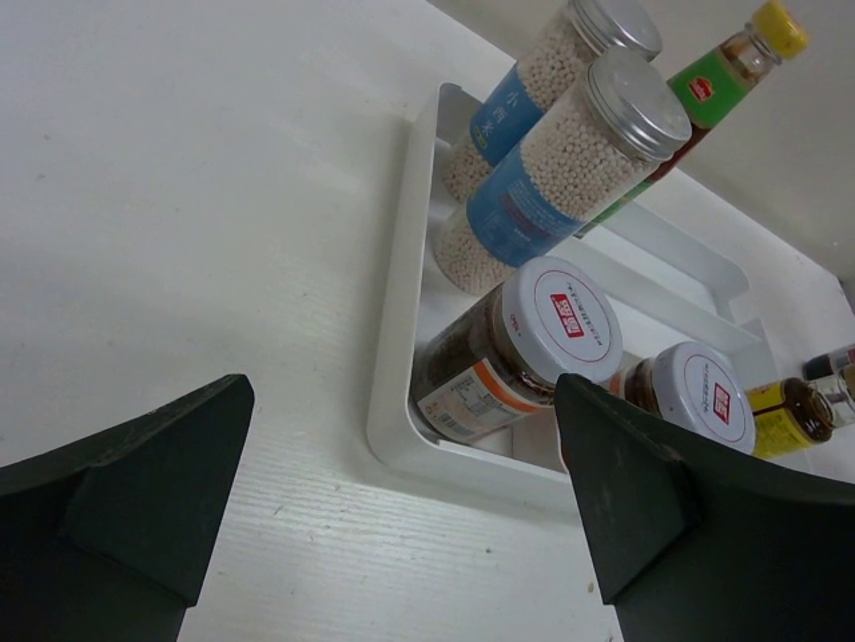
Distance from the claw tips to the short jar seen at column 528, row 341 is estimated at 7.9cm.
